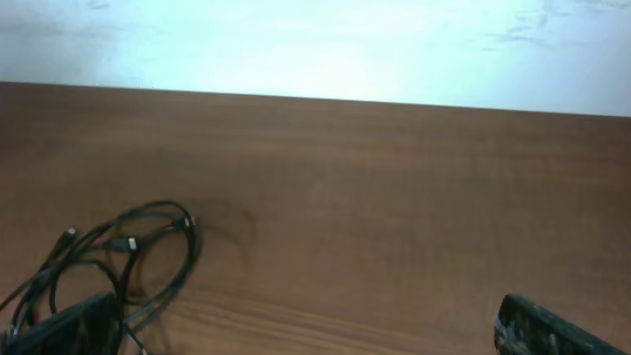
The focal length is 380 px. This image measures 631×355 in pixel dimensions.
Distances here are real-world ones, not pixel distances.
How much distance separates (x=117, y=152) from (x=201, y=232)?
9.47 inches

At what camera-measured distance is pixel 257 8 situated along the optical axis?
0.579 metres

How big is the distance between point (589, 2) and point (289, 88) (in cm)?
45.1

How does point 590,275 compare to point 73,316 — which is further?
point 590,275

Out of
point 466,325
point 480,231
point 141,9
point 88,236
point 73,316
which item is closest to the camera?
point 73,316

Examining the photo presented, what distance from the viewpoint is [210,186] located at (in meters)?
0.587

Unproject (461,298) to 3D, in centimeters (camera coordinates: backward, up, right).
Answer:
(-45.6, -14.5, 17.5)

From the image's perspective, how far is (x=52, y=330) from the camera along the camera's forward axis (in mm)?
70

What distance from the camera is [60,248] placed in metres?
0.533

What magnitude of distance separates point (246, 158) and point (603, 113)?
58.0cm

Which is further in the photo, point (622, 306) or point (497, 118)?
point (497, 118)

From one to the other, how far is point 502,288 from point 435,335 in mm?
104

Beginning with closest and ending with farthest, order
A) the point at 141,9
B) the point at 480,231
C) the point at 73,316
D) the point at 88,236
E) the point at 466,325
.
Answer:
the point at 73,316 → the point at 466,325 → the point at 480,231 → the point at 88,236 → the point at 141,9

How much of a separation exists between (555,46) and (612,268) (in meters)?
0.311

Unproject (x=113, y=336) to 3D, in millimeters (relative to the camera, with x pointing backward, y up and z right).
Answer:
(-92, -39, -50)

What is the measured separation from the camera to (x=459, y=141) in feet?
1.997

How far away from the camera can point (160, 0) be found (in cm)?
59.5

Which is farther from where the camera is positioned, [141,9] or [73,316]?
[141,9]

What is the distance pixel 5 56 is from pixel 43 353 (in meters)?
0.929

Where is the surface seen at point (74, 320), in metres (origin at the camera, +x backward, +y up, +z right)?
(-0.076, -0.029, -0.049)

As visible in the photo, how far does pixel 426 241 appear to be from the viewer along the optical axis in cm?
50.5

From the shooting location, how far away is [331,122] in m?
0.654

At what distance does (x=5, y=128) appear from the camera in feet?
2.336
